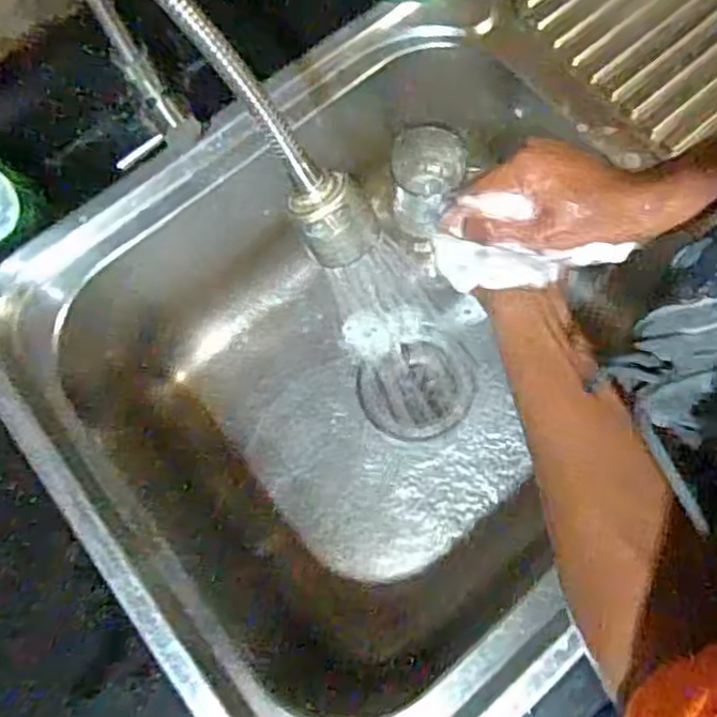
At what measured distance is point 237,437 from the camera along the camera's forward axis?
759mm

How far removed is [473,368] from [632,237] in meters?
0.343

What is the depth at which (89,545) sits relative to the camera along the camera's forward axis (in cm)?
55.5

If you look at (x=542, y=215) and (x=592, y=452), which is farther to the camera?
(x=542, y=215)

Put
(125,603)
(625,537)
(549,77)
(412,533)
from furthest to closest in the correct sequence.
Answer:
1. (412,533)
2. (549,77)
3. (125,603)
4. (625,537)

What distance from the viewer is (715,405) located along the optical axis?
29.8cm

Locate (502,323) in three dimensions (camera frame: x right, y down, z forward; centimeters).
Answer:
(9.0, -2.4, 44.4)

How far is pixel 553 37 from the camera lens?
62.0cm

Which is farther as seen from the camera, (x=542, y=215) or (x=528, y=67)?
(x=528, y=67)

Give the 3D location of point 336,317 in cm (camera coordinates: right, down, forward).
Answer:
(-1.7, -4.8, 77.8)

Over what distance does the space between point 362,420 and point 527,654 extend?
1.002 feet

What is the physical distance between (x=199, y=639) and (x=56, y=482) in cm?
14.9

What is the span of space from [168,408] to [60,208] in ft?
0.710

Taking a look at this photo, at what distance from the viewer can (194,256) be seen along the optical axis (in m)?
0.765

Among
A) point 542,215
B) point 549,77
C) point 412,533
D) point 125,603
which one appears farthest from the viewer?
point 412,533

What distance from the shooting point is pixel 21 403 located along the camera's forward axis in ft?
1.922

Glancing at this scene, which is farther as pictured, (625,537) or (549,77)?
(549,77)

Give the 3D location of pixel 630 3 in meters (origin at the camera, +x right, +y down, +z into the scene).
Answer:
(0.251, -0.327, 0.621)

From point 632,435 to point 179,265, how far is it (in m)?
0.515

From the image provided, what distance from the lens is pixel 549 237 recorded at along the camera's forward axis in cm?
43.0

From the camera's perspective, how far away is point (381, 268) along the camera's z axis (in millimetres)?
780

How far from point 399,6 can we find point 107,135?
0.893ft

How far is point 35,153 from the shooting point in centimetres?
60.8
